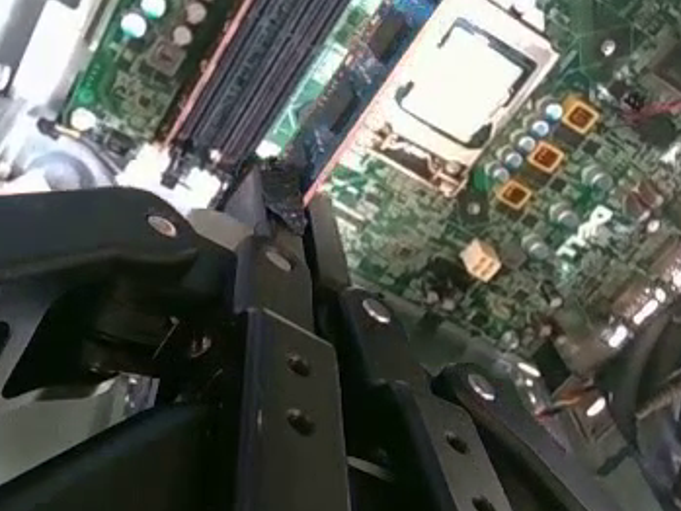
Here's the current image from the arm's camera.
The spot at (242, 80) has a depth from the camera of 267 millimetres.
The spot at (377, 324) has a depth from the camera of 125 millimetres.
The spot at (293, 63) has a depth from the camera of 267 millimetres.
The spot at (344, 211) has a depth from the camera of 308 millimetres.
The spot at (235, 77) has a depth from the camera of 265 millimetres.
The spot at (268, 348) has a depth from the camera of 94 millimetres.
